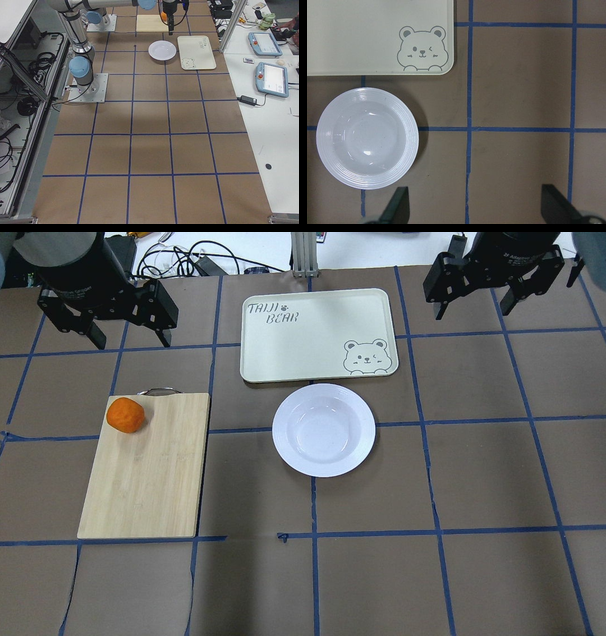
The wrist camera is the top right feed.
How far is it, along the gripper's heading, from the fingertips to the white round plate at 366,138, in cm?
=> 33.7 cm
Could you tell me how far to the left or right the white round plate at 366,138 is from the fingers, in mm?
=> left 222 mm
